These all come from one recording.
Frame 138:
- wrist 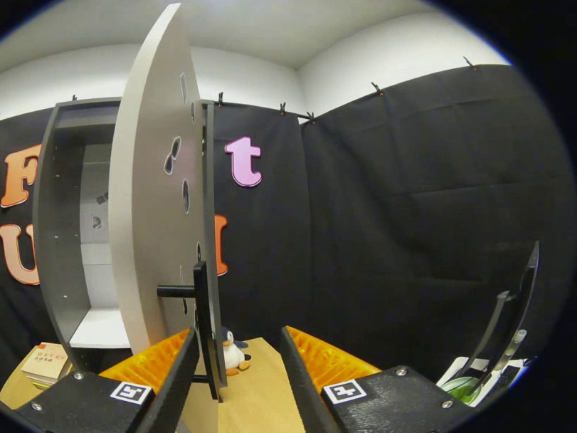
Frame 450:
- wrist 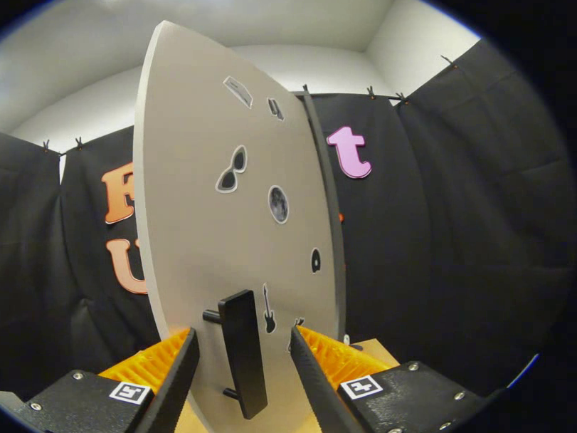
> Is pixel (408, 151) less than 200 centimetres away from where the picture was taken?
yes
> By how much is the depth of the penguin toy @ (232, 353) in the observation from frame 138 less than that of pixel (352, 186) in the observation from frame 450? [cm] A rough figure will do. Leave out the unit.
33
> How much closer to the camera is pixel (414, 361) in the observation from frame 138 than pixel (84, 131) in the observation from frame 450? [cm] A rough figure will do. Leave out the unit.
24
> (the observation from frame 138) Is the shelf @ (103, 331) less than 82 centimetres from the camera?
yes
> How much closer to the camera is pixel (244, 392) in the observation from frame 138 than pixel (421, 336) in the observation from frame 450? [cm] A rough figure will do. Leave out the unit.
40
